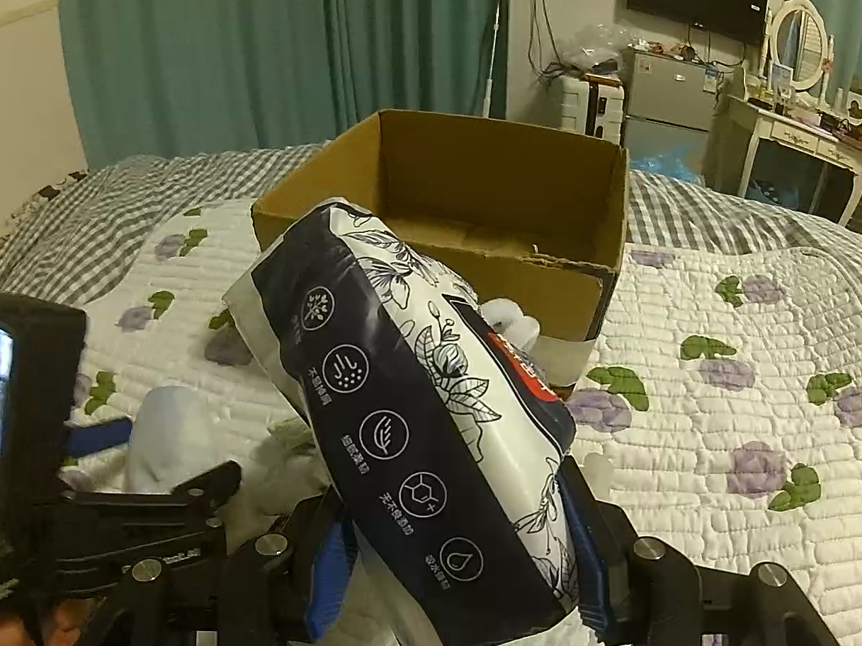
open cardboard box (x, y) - <462, 200>
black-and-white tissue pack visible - yes
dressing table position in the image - <795, 136>
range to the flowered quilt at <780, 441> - 232 mm
